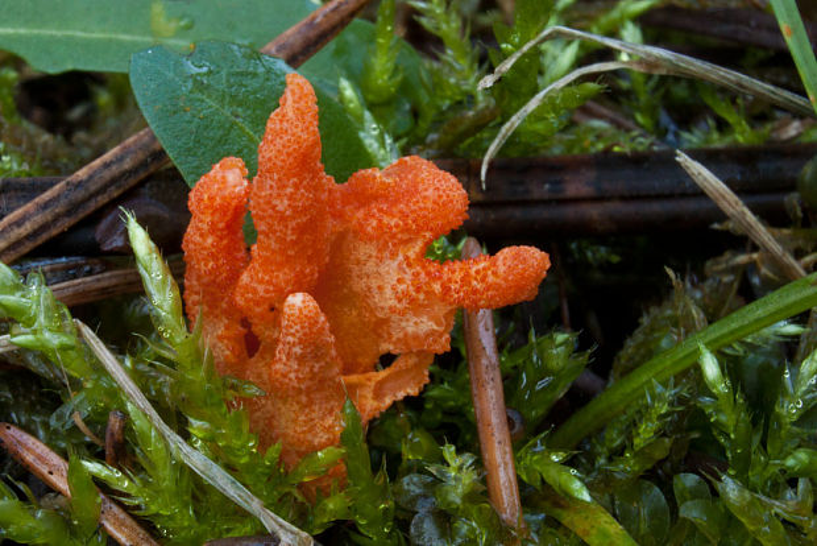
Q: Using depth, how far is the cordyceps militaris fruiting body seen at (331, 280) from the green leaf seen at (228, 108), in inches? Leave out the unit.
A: 0.7
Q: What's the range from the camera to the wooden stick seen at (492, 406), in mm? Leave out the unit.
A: 78
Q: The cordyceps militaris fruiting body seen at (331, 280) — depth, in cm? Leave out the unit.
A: 7.4
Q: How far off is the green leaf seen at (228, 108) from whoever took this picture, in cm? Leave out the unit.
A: 8.3
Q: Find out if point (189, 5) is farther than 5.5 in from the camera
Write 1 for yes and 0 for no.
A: 0
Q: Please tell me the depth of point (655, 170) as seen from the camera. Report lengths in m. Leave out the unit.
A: 0.092
